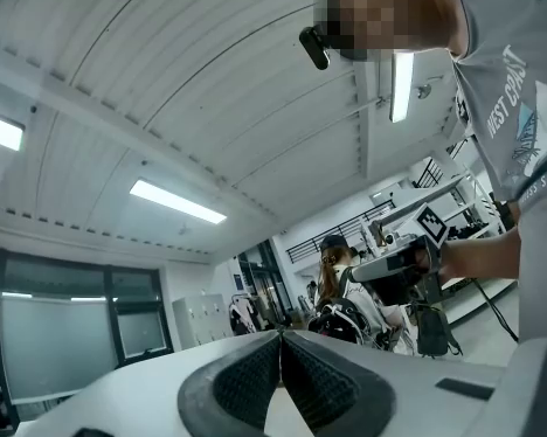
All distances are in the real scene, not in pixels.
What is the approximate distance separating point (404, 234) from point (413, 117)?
3.213 m

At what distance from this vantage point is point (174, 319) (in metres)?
2.595

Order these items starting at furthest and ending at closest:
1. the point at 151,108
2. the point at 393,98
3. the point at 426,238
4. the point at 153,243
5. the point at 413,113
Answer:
the point at 153,243 → the point at 413,113 → the point at 393,98 → the point at 151,108 → the point at 426,238

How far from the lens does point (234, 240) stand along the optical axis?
13.351 feet

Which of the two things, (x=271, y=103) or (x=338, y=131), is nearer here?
(x=271, y=103)

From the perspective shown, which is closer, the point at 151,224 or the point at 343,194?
the point at 151,224

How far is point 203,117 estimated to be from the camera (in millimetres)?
1553

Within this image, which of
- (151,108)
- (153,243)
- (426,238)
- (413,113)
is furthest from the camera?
(153,243)

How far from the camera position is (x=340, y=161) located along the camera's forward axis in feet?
9.241

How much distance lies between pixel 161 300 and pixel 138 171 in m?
2.468

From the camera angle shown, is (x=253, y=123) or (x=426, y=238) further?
(x=253, y=123)

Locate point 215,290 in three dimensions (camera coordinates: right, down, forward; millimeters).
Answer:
(-1404, 1693, 3904)

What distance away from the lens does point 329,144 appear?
2399 millimetres

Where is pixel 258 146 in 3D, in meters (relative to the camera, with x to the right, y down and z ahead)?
(-0.176, -0.866, 2.094)

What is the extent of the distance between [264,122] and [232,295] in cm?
403.7

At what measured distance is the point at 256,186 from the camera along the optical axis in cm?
271.5

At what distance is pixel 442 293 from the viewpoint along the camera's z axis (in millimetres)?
198

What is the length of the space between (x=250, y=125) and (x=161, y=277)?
3.123 m

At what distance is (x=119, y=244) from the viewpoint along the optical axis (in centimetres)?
240.1

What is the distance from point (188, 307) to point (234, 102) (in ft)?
9.619

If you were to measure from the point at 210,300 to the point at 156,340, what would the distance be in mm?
1260

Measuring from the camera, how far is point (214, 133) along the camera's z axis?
68.70 inches

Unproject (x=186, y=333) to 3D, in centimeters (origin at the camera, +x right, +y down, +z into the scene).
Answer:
(-146.5, 184.7, 237.5)
